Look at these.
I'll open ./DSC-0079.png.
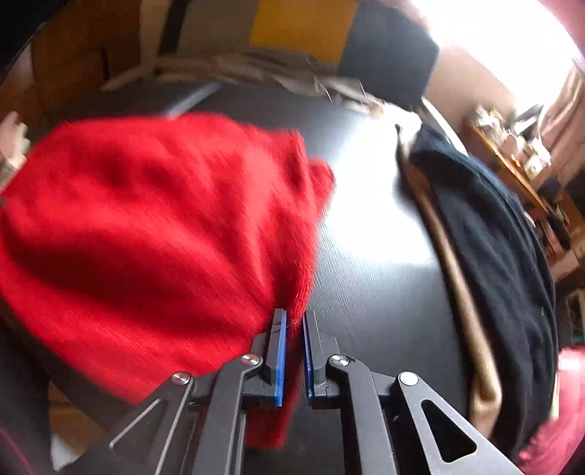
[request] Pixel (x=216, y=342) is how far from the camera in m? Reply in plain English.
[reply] Around 0.108 m.
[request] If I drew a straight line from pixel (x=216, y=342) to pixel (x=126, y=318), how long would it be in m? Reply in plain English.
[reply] I get 0.058 m.
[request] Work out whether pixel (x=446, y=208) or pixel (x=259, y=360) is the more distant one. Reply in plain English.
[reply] Pixel (x=446, y=208) is farther.
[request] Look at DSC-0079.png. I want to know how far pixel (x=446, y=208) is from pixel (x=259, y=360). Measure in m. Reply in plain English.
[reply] About 0.251 m, straight-line.
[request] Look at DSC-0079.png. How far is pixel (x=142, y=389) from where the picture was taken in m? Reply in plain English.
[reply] Somewhere near 0.083 m.
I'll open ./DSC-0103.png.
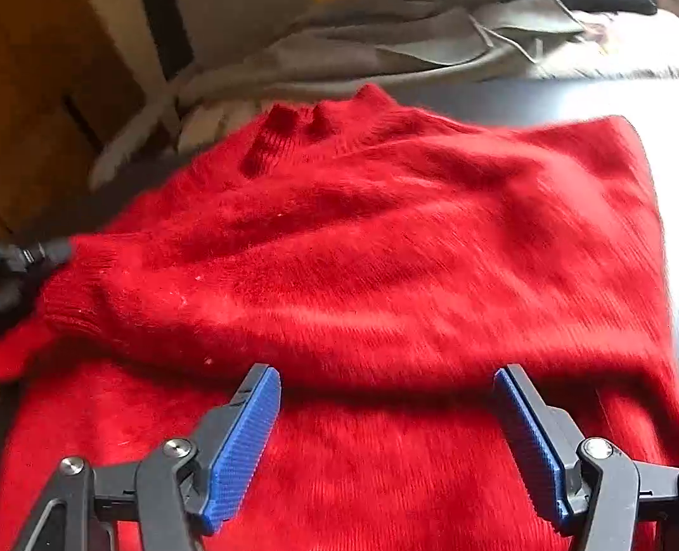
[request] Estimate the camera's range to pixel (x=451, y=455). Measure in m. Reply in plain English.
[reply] Estimated at 0.134 m.
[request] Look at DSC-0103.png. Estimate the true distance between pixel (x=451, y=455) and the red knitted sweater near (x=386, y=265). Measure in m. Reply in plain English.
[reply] My estimate is 0.094 m.
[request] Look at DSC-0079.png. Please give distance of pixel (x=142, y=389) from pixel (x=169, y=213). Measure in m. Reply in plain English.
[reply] They're about 0.107 m apart.
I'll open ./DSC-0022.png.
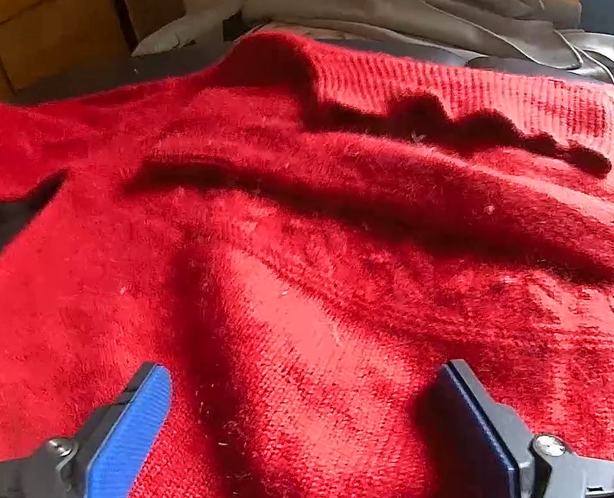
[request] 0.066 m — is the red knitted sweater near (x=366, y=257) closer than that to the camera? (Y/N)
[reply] N.
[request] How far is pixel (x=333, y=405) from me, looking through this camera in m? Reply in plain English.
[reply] Pixel (x=333, y=405) sits about 0.108 m away.
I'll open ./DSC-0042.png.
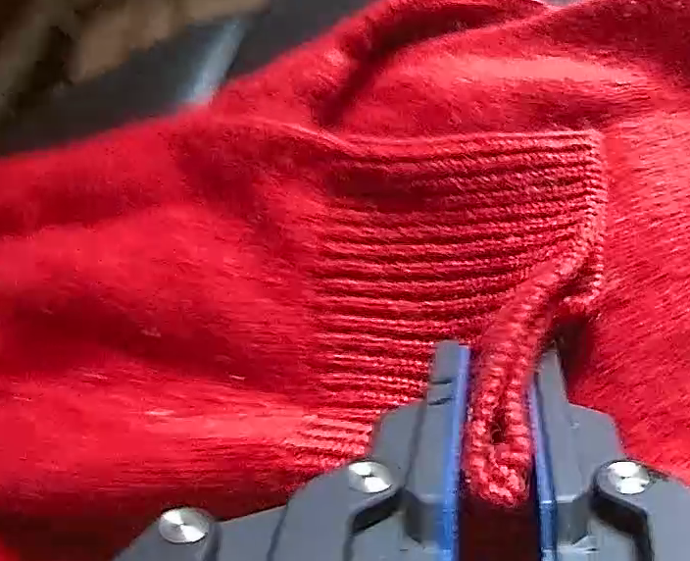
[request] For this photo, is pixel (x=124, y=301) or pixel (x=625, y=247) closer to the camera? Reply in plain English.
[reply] I'd say pixel (x=625, y=247).
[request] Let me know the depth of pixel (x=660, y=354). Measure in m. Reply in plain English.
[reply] Roughly 0.109 m.
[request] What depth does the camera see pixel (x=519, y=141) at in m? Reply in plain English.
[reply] 0.142 m from the camera.
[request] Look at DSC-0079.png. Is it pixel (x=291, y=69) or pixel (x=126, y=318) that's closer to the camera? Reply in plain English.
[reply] The nearer one is pixel (x=126, y=318).
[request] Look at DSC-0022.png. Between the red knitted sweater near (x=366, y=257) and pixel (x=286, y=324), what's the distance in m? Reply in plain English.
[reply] 0.043 m
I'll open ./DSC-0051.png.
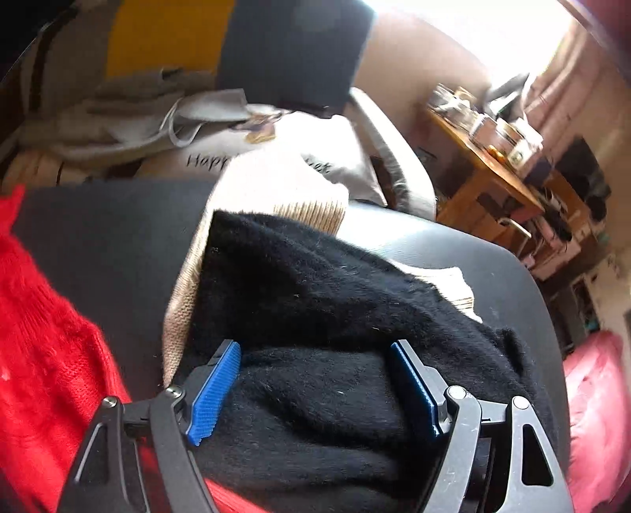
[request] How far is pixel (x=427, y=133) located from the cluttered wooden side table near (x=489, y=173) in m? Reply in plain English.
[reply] 0.464 m or so.
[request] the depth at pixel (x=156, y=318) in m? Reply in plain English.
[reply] Pixel (x=156, y=318) sits about 0.140 m away.
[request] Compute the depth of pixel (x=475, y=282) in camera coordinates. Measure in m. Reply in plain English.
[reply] Estimated at 0.252 m.
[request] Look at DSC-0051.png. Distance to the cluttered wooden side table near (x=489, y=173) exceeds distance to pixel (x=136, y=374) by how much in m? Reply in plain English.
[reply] I'd say 0.436 m.
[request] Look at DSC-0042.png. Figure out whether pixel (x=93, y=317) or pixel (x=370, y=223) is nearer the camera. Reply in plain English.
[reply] I'd say pixel (x=370, y=223).
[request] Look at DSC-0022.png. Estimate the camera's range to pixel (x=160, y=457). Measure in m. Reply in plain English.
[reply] 0.101 m from the camera.
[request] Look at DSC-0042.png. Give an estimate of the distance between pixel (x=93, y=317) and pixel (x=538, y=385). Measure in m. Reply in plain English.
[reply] I'd say 0.146 m.
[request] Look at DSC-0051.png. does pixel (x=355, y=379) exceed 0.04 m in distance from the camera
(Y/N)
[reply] Y.
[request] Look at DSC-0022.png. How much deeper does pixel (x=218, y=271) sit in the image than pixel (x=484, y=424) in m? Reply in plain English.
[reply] 0.065 m.
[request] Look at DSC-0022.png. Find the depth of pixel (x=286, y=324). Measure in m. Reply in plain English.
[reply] 0.129 m from the camera.
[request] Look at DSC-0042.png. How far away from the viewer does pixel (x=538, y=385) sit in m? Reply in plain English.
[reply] It's roughly 0.104 m from the lens.
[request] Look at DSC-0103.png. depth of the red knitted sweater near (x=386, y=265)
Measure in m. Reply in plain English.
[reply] It's about 0.189 m away.
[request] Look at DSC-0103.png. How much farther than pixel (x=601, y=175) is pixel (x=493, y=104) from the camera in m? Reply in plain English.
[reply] Roughly 0.091 m farther from the camera.
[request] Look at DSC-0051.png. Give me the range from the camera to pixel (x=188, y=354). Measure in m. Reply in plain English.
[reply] I'd say 0.116 m.
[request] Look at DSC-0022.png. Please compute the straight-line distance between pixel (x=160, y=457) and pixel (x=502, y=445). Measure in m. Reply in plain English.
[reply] Estimated: 0.095 m.
